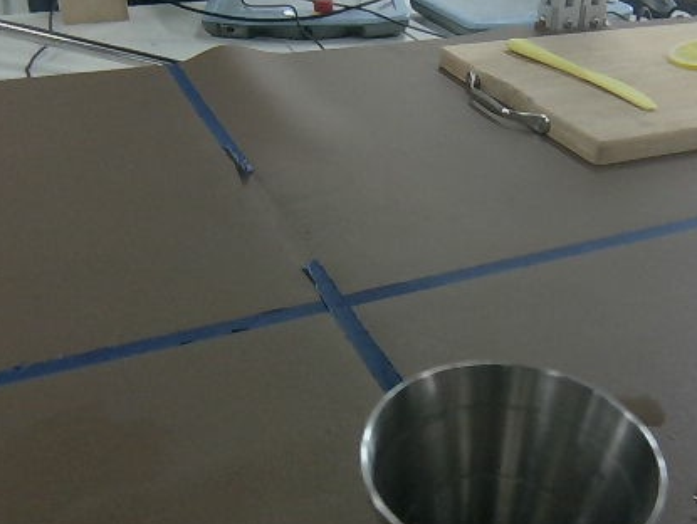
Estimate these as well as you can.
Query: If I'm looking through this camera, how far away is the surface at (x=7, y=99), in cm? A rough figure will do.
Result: 61 cm
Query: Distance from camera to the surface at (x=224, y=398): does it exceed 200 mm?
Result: yes
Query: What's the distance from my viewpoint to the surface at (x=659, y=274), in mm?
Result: 385 mm
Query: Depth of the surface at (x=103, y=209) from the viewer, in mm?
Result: 455 mm
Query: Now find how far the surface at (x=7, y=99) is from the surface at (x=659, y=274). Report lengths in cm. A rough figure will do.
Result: 48 cm
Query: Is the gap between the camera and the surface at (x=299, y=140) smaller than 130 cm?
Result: yes
